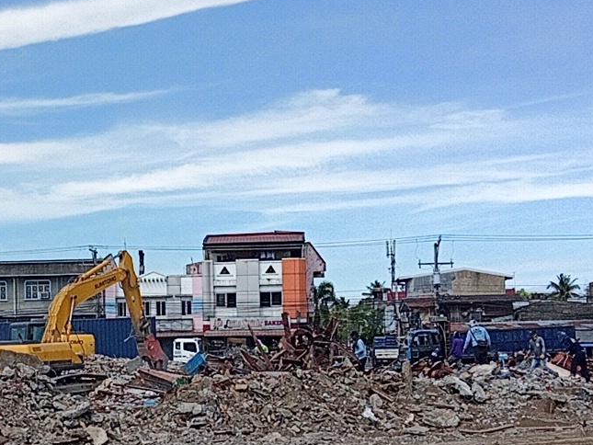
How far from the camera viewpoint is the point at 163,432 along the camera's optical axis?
22.4 m

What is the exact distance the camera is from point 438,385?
2781 centimetres

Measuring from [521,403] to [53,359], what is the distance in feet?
39.0

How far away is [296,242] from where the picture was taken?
260ft

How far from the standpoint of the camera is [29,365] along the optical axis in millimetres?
26363

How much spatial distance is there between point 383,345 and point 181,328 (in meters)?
29.1

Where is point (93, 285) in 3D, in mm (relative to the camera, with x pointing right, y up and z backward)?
(-5860, -1805, -31488)

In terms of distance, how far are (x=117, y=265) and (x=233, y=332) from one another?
3697 centimetres

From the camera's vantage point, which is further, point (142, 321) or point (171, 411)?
point (142, 321)

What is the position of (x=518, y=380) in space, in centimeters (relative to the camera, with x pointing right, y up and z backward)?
(587, -431, -3100)

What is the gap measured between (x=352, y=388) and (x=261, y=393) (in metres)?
2.33

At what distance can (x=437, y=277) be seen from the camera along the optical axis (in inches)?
2566

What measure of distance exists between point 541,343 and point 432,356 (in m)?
4.11

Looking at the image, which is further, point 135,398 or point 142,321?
point 142,321

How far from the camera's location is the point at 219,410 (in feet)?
77.7

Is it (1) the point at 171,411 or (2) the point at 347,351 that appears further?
(2) the point at 347,351

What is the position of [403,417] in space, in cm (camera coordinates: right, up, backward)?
(232, -436, -2497)

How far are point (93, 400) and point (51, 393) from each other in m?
1.01

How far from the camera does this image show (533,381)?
3110 cm

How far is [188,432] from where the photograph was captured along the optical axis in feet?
74.1

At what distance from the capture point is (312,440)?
22608 millimetres
